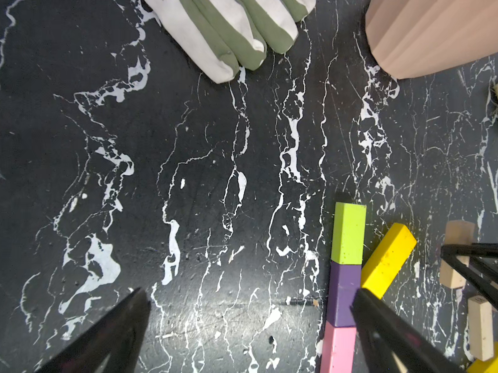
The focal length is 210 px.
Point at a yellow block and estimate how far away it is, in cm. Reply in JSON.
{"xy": [386, 262], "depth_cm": 23.7}
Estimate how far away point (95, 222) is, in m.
0.167
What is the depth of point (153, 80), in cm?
18.1
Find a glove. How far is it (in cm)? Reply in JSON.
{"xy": [222, 31], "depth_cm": 19.1}
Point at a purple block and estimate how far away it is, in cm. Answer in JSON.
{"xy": [344, 276], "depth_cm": 21.9}
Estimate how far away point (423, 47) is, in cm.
20.1
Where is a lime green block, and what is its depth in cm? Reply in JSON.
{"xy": [346, 246], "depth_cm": 22.1}
